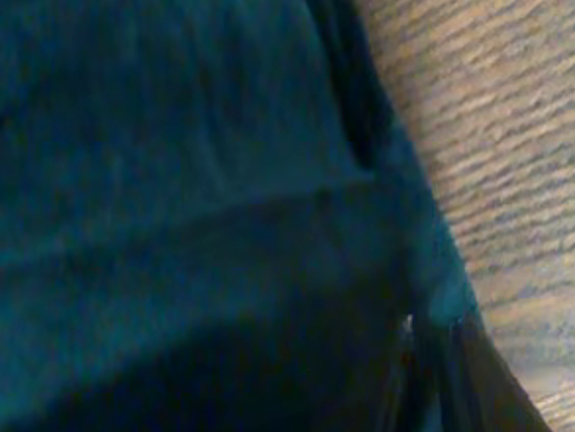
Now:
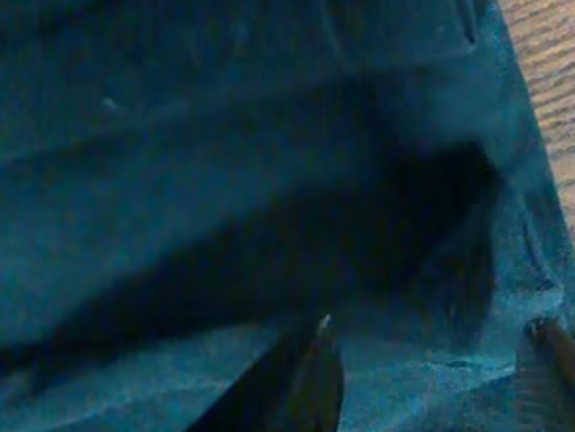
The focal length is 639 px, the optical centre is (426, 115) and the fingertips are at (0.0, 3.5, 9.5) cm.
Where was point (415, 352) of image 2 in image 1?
out of view
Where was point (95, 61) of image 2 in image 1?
out of view
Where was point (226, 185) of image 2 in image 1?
[124, 322]
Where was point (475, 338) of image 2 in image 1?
out of view
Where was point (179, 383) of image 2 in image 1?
out of view
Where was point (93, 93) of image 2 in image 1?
out of view
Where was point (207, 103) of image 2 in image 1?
[86, 237]
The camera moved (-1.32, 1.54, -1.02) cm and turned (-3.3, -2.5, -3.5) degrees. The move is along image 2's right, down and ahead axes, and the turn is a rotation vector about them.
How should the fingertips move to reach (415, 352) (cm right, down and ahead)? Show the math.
In image 1: out of view, so can't triangulate
Estimated depth ≈ 13.9 cm
Right of the camera = (x - centre x) · depth / focal length = (415 - 426) · 13.9 / 639 = -0.2 cm
Down from the camera = (y - centre y) · depth / focal length = (352 - 115) · 13.9 / 639 = 5.2 cm
From the fingertips = (right, down, depth) - fingertips = (-0.2, 5.2, 13.9) - (0.0, 3.5, 9.5) = (-0.2, 1.7, 4.4) cm
If I closed now, would that point be between the fingertips? no
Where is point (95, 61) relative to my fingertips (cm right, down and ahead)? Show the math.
In image 1: out of view, so can't triangulate
Estimated depth ≈ 14.0 cm
Right of the camera = (x - centre x) · depth / focal length = (95 - 426) · 14.0 / 639 = -7.3 cm
Down from the camera = (y - centre y) · depth / focal length = (61 - 115) · 14.0 / 639 = -1.2 cm
From the fingertips = (right, down, depth) - fingertips = (-7.3, -1.2, 14.0) - (0.0, 3.5, 9.5) = (-7.3, -4.7, 4.5) cm
If I closed now, would that point be between the fingertips? no
